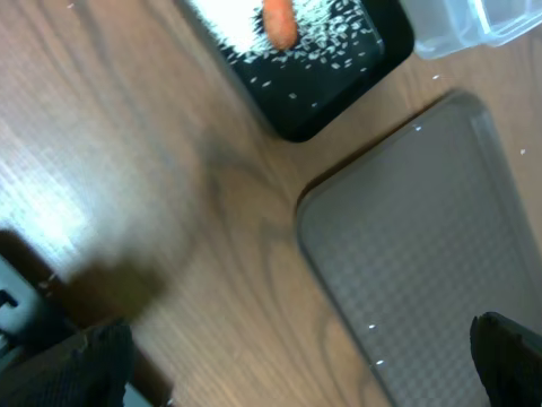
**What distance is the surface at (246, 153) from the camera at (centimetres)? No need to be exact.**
35

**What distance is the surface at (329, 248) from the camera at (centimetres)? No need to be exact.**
38

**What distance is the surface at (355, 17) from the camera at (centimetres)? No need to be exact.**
37

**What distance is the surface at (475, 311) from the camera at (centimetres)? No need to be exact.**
46

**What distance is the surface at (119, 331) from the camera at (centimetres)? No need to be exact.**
10

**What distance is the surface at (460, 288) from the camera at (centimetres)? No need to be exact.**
45

